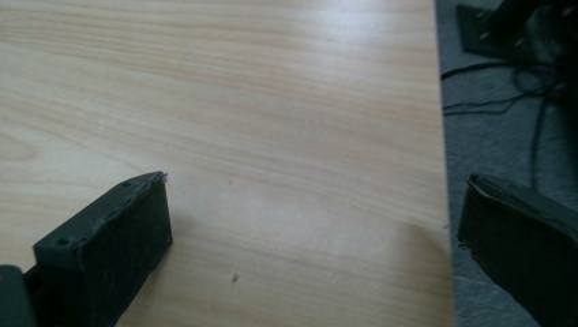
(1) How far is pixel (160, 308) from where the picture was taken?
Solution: 10.0 centimeters.
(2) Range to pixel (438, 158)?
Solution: 13.4 centimeters.
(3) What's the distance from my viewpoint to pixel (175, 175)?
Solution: 12.3 centimeters.
